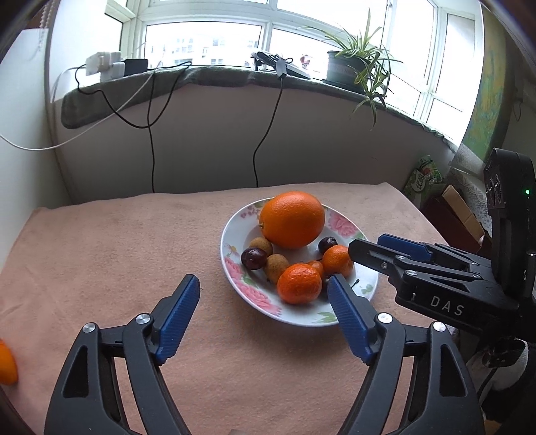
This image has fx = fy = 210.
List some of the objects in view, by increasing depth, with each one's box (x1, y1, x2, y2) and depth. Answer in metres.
large orange fruit: [277, 263, 322, 304]; 0.168 m
white floral plate: [220, 198, 378, 327]; 0.186 m
large orange fruit: [322, 245, 354, 278]; 0.203 m
large orange fruit: [259, 191, 325, 249]; 0.210 m

